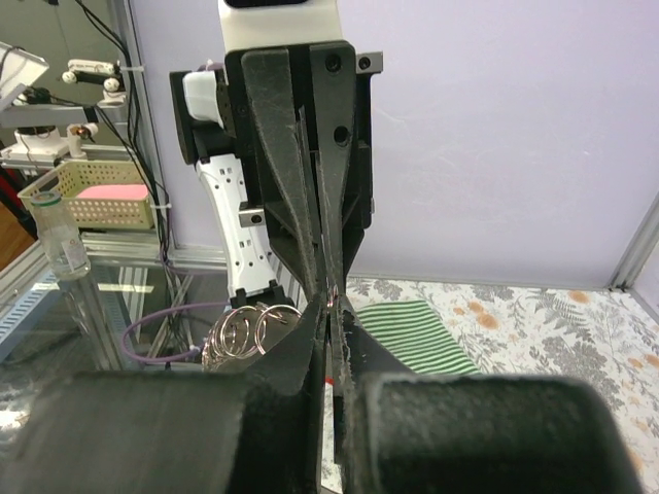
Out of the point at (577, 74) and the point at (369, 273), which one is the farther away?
the point at (369, 273)
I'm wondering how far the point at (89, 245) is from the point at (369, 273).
62.9 cm
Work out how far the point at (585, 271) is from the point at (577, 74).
44.8 cm
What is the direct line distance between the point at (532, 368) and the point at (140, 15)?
86.6 cm
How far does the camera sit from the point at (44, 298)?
73.4 cm
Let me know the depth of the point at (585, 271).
91.5 cm
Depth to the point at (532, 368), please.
66.7 cm
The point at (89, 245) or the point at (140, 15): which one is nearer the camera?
the point at (140, 15)
